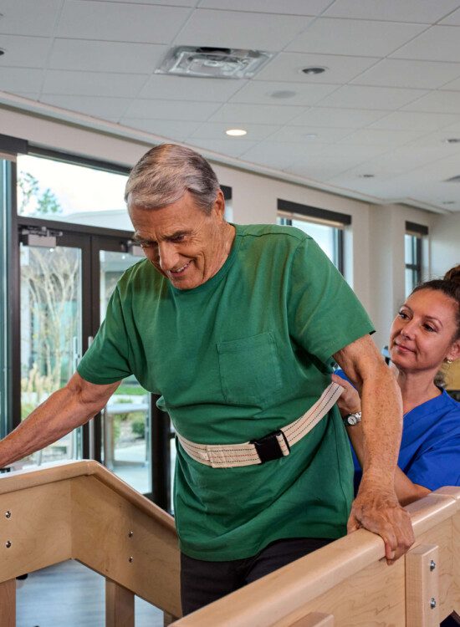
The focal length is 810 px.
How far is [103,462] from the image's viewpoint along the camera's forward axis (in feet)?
21.0

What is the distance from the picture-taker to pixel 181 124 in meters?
5.94

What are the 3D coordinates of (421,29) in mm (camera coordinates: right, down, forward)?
(970, -1436, 4070)

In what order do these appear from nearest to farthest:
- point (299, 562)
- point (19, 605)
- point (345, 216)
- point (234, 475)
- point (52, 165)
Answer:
point (299, 562) < point (234, 475) < point (19, 605) < point (52, 165) < point (345, 216)

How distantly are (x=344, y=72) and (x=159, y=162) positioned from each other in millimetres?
3546

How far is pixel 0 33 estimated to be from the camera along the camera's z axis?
13.2 ft

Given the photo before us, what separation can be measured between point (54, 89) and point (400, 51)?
6.94 feet

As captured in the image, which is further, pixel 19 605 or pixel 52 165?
pixel 52 165

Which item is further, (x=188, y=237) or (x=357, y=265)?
(x=357, y=265)

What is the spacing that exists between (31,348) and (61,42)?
7.90ft

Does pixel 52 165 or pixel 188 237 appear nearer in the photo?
pixel 188 237

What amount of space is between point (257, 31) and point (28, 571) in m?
3.08

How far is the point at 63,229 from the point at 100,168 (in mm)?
704

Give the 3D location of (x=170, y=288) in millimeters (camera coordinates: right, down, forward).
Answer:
(-123, -52, 1649)

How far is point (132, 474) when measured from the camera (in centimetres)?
679

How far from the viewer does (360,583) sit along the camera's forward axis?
1.16m

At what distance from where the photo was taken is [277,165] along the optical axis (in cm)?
757

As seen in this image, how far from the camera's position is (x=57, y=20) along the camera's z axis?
12.6 ft

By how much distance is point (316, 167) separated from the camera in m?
7.67

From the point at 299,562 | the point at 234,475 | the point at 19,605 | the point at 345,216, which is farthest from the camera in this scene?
the point at 345,216

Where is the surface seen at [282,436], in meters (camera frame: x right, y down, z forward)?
(0.10, 0.24, 1.58)

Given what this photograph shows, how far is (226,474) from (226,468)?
0.01 meters

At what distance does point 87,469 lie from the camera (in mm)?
1853
